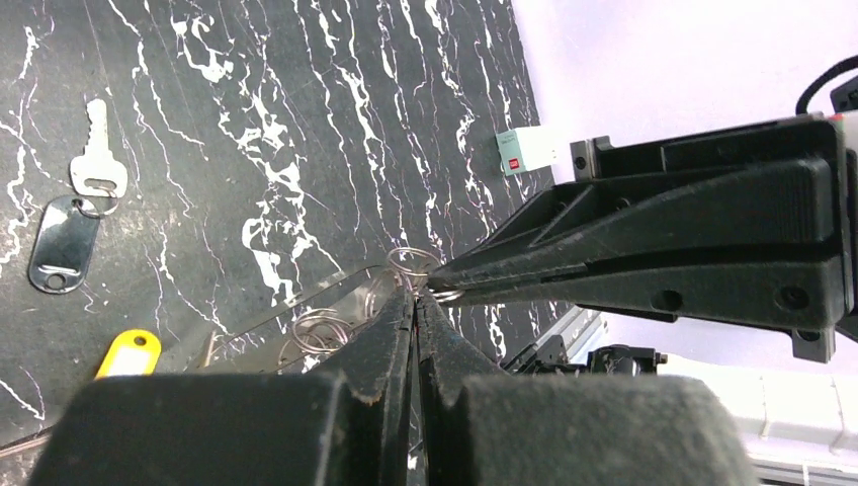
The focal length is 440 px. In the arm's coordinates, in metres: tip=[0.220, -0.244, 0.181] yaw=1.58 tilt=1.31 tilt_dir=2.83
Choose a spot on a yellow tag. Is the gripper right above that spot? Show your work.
Yellow tag: at (135, 348)
Spot straight below the gripper: (193, 327)
Offset right in the image ≈ -0.031 m
Offset up in the image ≈ -0.014 m
Image right, in the arm's axes = (cos(yaw), sin(yaw)) = (cos(1.58), sin(1.58)) = (-0.009, 1.000)
Image up, in the arm's axes = (-sin(yaw), cos(yaw)) = (-1.000, -0.009)
Move = offset right × image right + offset up × image up = -0.031 × (-0.009, 1.000) + (-0.014) × (-1.000, -0.009) = (0.014, -0.031) m
Goal = tip + move = (0.220, -0.244) + (0.014, -0.031) = (0.234, -0.275) m
Length of the move = √(0.014² + (-0.031)²) = 0.034 m
Lined up (within 0.02 m)? 0.034 ≥ 0.02, so no
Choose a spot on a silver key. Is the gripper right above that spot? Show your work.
Silver key: at (99, 174)
Spot straight below the gripper: (193, 327)
Offset right in the image ≈ -0.060 m
Offset up in the image ≈ 0.074 m
Image right, in the arm's axes = (cos(yaw), sin(yaw)) = (cos(1.58), sin(1.58)) = (-0.009, 1.000)
Image up, in the arm's axes = (-sin(yaw), cos(yaw)) = (-1.000, -0.009)
Move = offset right × image right + offset up × image up = -0.060 × (-0.009, 1.000) + 0.074 × (-1.000, -0.009) = (-0.073, -0.061) m
Goal = tip + move = (0.220, -0.244) + (-0.073, -0.061) = (0.147, -0.305) m
Length of the move = √((-0.073)² + (-0.061)²) = 0.095 m
Lined up (within 0.02 m)? 0.095 ≥ 0.02, so no
